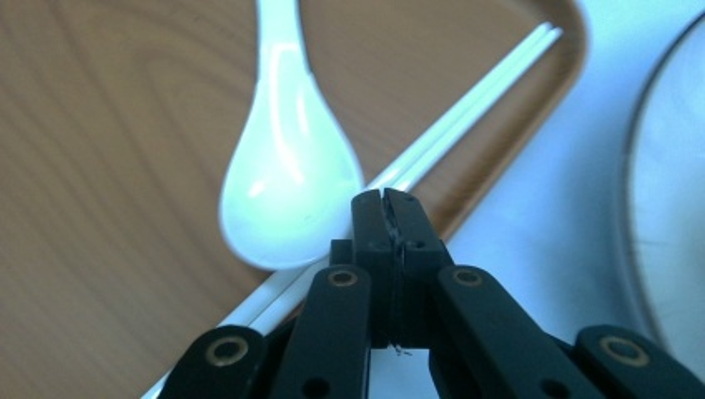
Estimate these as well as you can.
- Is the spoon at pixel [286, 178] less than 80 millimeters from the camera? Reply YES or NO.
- NO
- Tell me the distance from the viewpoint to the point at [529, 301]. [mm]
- Maybe 120 millimeters.
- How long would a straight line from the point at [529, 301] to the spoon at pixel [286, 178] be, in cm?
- 9 centimeters
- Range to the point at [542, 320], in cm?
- Roughly 12 centimeters from the viewpoint.
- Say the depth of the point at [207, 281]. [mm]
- That's 124 millimeters.
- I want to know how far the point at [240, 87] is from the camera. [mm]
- It's roughly 141 millimeters from the lens.
